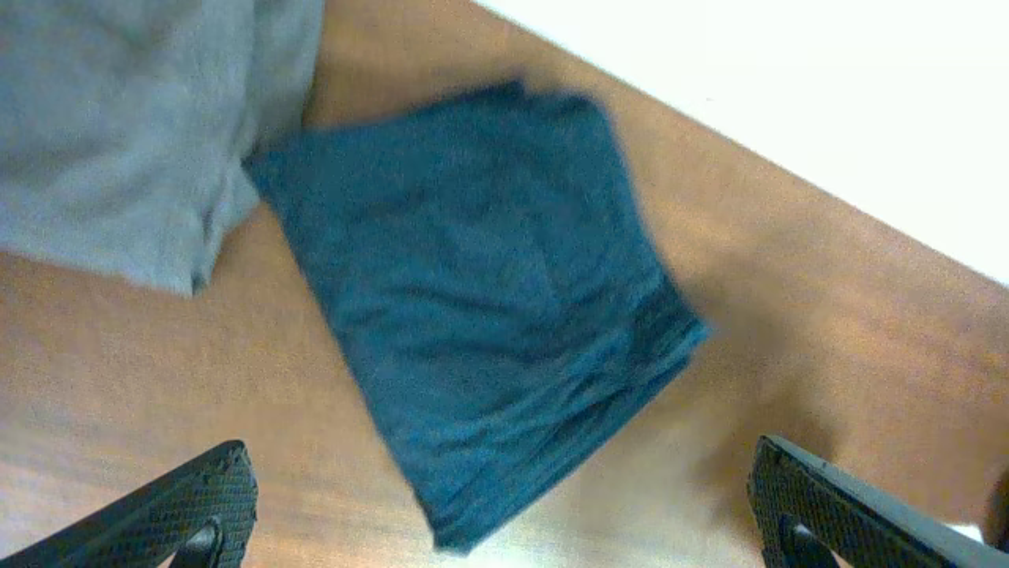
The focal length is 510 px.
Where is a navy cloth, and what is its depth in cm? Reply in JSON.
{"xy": [516, 328], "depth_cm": 42.2}
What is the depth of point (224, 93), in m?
0.334
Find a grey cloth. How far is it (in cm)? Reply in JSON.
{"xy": [152, 85], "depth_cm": 32.3}
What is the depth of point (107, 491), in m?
0.331
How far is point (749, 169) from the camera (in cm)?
50.8
